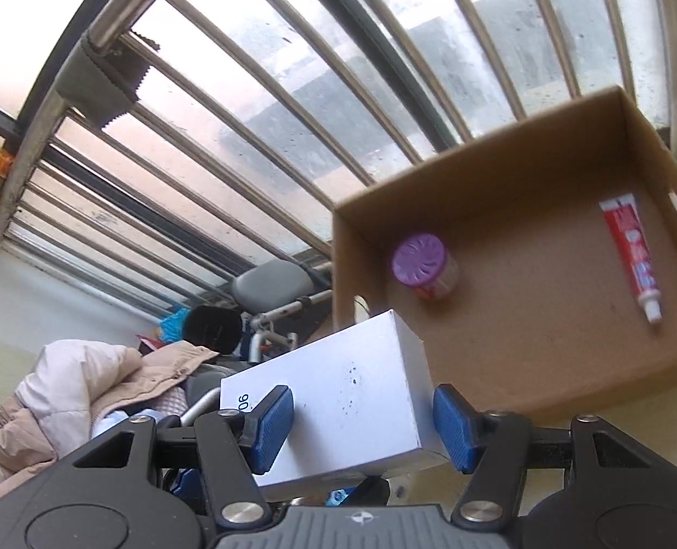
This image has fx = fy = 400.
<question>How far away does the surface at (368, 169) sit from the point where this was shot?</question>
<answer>830 mm</answer>
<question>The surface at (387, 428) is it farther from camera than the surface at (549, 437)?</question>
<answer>yes</answer>
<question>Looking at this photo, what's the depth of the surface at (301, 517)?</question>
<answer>55 mm</answer>
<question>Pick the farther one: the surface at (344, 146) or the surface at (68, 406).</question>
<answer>the surface at (344, 146)</answer>
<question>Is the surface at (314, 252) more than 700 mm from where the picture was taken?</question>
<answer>yes</answer>
